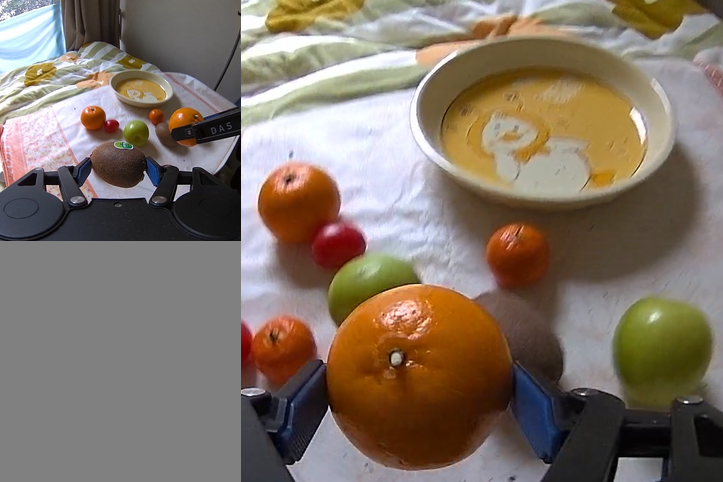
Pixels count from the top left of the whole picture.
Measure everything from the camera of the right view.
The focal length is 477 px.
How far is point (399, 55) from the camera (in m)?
0.729
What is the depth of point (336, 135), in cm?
38.8
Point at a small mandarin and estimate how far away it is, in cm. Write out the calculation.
Location: (517, 254)
Edge pixels: (508, 225), (528, 288)
Apparent size = √((528 − 508)² + (288 − 225)²) = 66 px
Real size ≈ 3.7 cm
Depth = focal length × real size / apparent size = 477 × 3.7 / 66 = 26.7 cm
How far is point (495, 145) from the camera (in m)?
0.340
